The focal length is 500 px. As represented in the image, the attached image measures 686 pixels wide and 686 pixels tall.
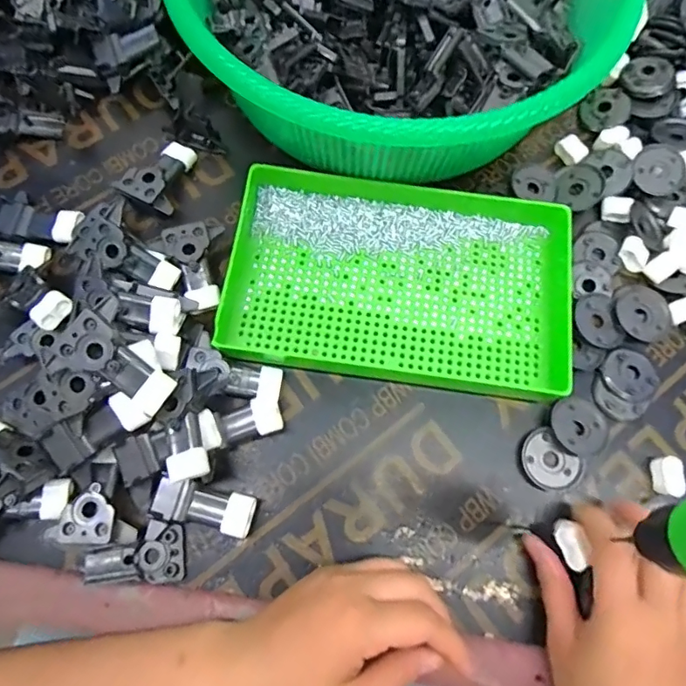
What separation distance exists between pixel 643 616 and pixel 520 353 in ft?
0.572

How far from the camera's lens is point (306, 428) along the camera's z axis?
35.7 centimetres

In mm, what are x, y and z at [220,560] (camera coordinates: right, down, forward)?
(-82, 145, 329)

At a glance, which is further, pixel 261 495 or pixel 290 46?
pixel 290 46

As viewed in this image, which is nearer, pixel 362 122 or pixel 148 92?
pixel 362 122

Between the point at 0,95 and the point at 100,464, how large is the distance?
338mm

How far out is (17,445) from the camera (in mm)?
322

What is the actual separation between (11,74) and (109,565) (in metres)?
0.418

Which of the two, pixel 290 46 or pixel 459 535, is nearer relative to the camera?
pixel 459 535

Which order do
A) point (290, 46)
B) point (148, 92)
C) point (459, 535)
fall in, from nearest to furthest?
point (459, 535) < point (290, 46) < point (148, 92)

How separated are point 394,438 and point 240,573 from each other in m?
0.136

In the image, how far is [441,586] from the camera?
328 mm

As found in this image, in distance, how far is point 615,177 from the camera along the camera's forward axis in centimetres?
41.1

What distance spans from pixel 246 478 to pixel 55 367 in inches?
5.58

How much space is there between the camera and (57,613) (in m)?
0.308

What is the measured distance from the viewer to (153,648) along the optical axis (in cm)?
28.9

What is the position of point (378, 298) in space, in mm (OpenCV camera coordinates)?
(27, -33, 376)

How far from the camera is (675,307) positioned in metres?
0.385

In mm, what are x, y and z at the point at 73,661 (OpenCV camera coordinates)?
(-165, 195, 303)

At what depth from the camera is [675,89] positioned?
1.414 feet

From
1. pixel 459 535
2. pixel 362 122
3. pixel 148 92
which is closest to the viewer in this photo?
pixel 362 122

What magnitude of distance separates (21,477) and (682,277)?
49.4 cm

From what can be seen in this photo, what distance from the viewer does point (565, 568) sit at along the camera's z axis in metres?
0.311
